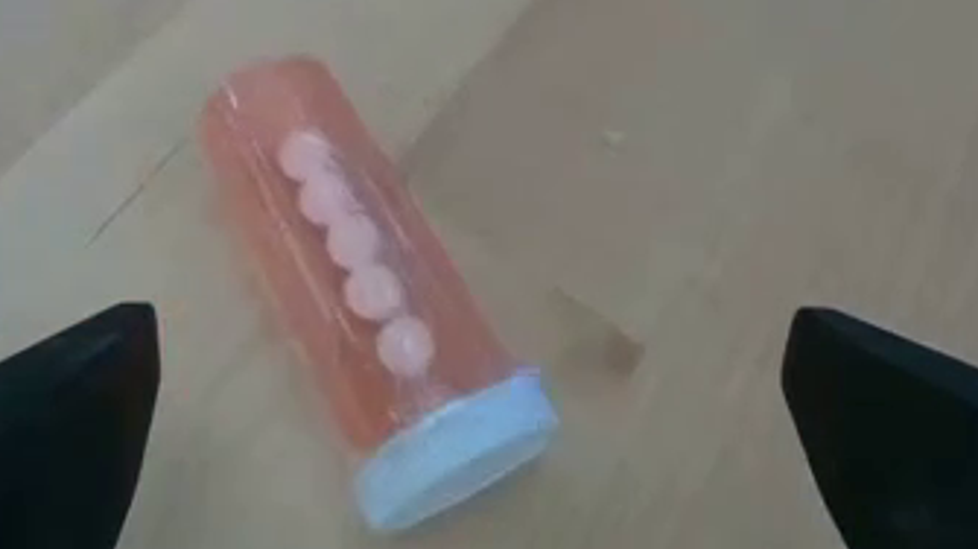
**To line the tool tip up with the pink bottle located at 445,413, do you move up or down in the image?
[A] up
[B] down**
B

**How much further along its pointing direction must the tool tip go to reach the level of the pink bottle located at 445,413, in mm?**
9 millimeters.

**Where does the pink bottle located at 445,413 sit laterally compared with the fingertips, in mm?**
2 millimeters left.

